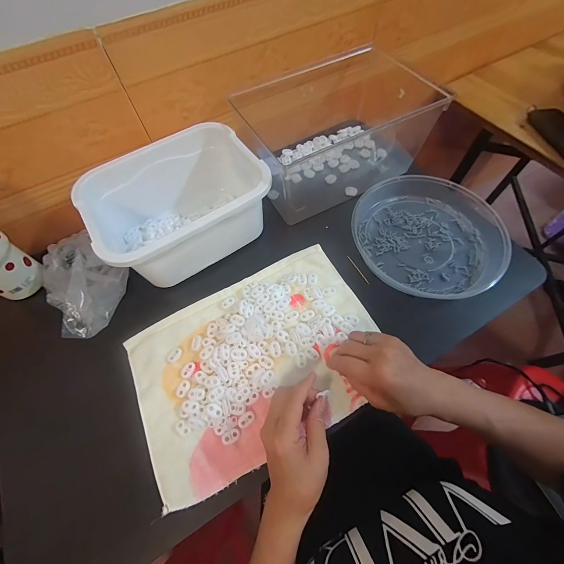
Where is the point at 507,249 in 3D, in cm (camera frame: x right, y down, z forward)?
(34.5, -4.9, 41.7)

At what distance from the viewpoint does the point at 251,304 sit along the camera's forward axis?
0.41 m

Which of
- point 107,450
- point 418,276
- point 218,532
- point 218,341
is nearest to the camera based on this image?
point 218,341

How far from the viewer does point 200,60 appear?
1.331 ft

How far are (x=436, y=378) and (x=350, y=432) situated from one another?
229 millimetres

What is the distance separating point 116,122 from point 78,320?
29.4 cm

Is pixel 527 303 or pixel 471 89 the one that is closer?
pixel 471 89

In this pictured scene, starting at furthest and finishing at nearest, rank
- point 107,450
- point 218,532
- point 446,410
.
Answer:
point 218,532
point 107,450
point 446,410

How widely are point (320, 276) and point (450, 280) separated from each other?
0.20m

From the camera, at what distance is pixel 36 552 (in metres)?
0.40

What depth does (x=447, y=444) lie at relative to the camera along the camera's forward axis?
0.59m

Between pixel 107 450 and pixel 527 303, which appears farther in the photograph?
pixel 527 303

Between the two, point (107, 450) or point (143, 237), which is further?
point (107, 450)

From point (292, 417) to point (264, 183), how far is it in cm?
29.2

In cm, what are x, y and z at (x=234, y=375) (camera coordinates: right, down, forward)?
(-6.4, 12.5, 36.4)

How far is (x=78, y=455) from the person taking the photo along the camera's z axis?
0.51 meters

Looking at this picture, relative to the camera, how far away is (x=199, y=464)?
0.33 meters

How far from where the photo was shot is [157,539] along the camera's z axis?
1.843 ft

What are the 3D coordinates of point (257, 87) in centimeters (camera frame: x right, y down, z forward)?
(-4.2, -33.0, 46.2)

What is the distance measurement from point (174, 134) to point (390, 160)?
1.349 ft

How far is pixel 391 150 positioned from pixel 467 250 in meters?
0.25

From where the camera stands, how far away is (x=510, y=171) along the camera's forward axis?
1.28 m

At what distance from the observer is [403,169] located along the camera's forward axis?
0.54m
